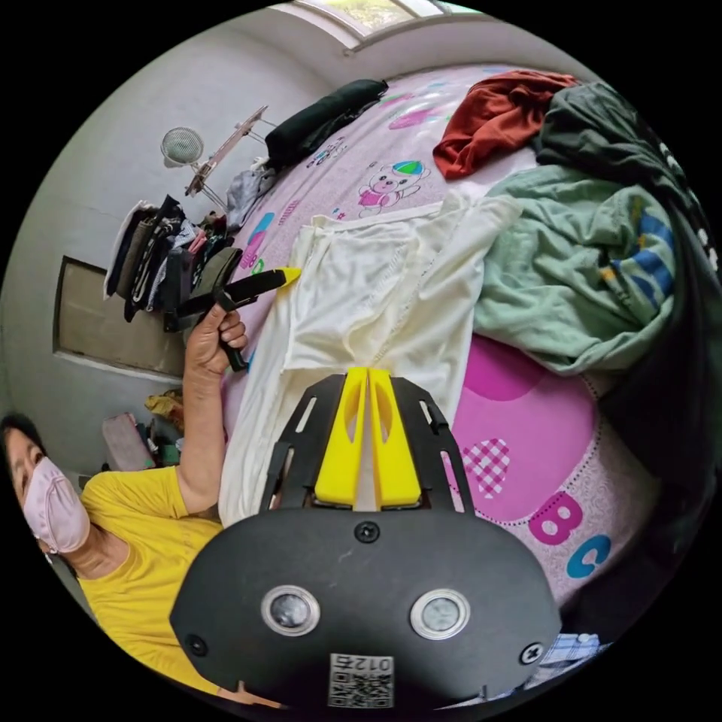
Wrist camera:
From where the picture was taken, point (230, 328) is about 32.2 cm away.
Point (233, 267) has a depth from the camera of 65.0 cm.
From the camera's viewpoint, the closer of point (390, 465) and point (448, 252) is point (390, 465).
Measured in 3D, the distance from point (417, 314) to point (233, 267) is 76.1 cm.
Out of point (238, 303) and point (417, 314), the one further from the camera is point (238, 303).
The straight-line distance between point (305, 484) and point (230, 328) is 35.0 cm.
